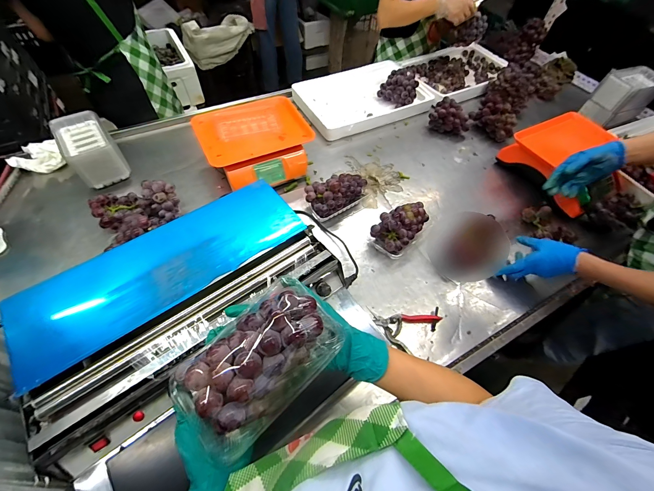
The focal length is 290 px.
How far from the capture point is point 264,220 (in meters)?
0.578

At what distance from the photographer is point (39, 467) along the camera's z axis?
1.161 feet

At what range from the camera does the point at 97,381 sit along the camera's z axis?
413 millimetres

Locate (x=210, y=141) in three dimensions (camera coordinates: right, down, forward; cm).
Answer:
(-32.1, -28.5, 78.6)

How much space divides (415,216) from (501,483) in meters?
0.611

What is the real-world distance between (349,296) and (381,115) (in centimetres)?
85.1

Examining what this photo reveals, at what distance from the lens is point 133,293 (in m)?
0.486

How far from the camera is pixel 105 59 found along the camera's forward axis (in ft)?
3.388

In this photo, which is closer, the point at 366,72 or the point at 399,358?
the point at 399,358

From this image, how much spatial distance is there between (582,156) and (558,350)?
85.8 cm

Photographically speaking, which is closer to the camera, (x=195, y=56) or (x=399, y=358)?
(x=399, y=358)

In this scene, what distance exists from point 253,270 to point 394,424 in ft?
1.160

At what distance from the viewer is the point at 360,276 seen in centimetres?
72.6

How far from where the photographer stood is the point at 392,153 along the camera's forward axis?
3.342 feet

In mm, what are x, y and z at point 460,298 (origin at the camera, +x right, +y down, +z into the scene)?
(336, 135, 722)

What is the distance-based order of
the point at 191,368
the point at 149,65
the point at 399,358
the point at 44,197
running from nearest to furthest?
the point at 191,368 < the point at 399,358 < the point at 44,197 < the point at 149,65

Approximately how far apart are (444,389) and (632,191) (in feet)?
3.726

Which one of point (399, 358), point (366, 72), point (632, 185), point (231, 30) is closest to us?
point (399, 358)

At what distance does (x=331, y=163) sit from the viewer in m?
0.963

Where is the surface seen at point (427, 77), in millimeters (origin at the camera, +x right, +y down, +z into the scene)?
(475, -798, 1356)

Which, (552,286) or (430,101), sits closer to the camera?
(552,286)

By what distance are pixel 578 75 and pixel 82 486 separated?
243.0 cm

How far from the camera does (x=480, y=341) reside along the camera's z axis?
2.167 feet
